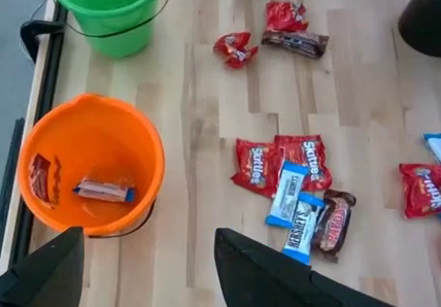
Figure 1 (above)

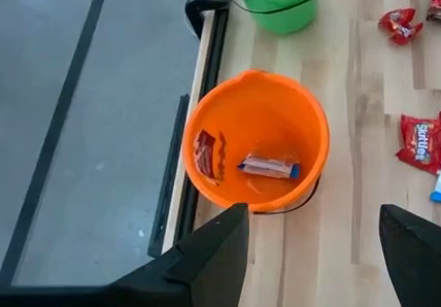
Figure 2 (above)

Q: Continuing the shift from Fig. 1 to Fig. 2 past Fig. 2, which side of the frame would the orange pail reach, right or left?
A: right
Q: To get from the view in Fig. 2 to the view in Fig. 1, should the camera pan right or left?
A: right
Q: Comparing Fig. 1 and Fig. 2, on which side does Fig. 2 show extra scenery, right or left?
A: left
